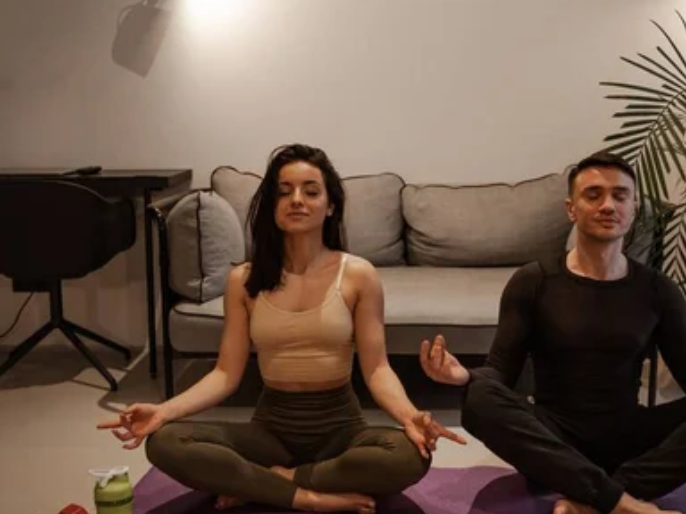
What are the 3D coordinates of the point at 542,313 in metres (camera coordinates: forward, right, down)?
(2.64, 0.52, 0.15)

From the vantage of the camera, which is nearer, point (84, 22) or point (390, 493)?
point (390, 493)

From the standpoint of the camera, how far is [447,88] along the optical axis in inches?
169

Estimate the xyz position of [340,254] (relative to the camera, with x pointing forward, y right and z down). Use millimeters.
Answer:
(2727, -7, -7)

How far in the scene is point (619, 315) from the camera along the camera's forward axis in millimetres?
2597

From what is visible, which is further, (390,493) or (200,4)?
(200,4)

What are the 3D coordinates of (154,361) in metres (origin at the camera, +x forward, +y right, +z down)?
(4.05, -0.74, 0.41)

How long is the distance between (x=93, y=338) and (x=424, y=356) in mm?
2232

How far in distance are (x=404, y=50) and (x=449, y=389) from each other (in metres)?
1.44

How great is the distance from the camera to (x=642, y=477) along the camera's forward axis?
249 cm

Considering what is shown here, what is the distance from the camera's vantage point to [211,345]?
351cm

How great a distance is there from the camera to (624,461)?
2.62 m

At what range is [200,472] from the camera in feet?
8.33

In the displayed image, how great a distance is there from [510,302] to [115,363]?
2177 mm

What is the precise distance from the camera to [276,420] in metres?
2.69

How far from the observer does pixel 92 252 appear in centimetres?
376

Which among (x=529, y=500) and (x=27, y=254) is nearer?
(x=529, y=500)

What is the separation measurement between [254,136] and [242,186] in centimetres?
37

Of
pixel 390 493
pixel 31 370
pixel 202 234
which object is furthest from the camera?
pixel 31 370

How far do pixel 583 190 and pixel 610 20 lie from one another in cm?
189

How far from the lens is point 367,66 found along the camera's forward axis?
430cm

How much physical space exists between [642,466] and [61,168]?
2.84m

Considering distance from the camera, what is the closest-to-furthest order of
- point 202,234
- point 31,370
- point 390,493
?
point 390,493 → point 202,234 → point 31,370
